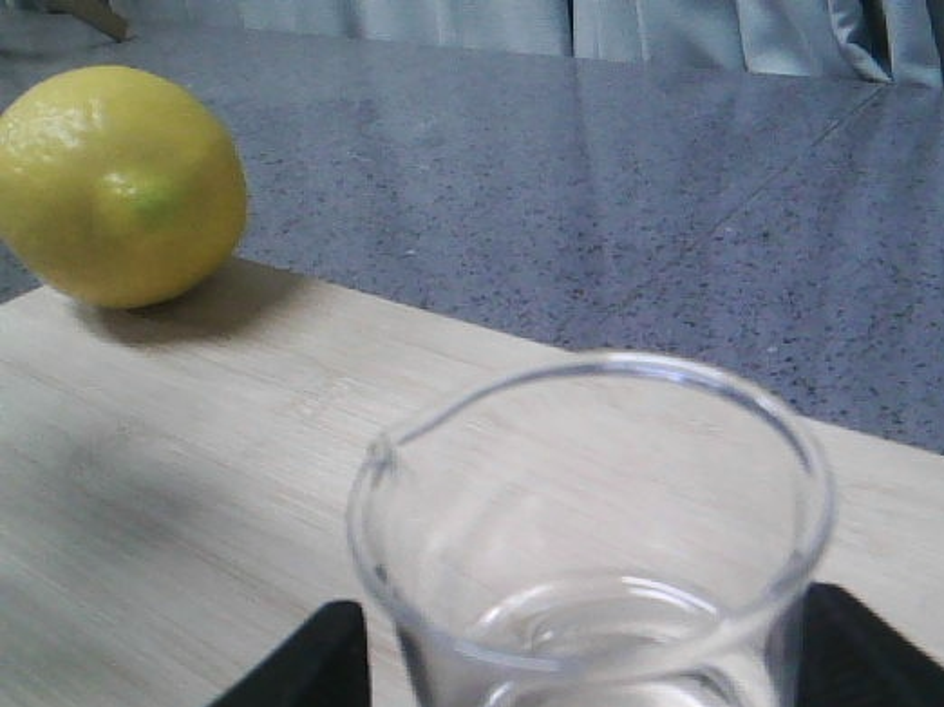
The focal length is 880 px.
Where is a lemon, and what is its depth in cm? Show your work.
Position in the image: (122, 179)
Edges: (122, 67), (122, 306)
Apparent size = 306 - 67 = 239 px
True size ≈ 6.1 cm
Depth = focal length * true size / apparent size = 880 * 6.1 / 239 = 22.5 cm
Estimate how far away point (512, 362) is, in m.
0.22
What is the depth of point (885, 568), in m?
0.16
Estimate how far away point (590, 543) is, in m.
0.17
